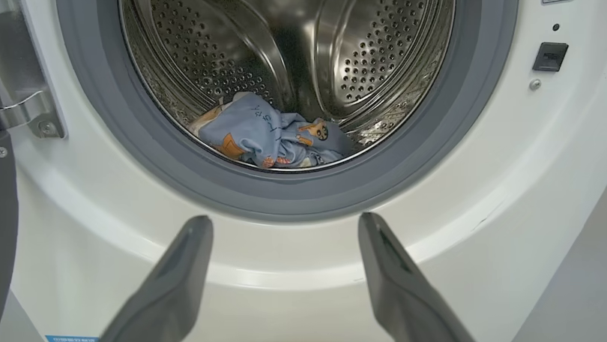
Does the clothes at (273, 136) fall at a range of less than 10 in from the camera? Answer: no
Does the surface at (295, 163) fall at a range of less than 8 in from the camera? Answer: no
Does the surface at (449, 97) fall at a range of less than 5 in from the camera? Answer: no
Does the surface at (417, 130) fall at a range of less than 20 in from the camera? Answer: yes
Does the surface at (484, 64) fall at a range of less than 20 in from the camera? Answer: yes
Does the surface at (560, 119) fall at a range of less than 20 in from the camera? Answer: yes
